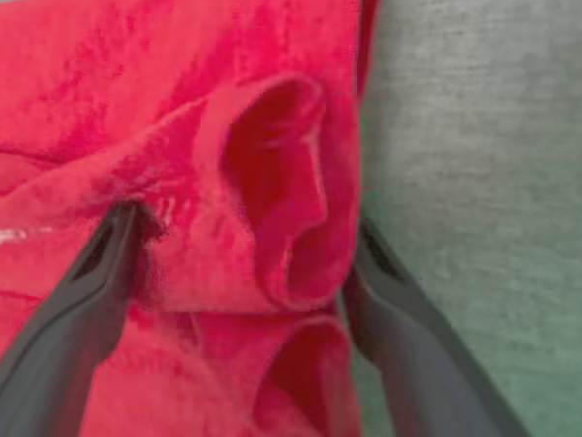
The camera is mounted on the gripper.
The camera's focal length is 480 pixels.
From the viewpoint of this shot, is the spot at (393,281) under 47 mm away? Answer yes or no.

no

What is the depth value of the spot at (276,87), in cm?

It's 8.3 cm away.

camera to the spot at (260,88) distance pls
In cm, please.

8.3 cm or so.

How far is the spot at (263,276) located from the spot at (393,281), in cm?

Just about 2.2 cm.

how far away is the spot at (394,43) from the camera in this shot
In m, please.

Approximately 0.086 m.

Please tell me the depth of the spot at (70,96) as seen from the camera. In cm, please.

The spot at (70,96) sits about 10.3 cm away.

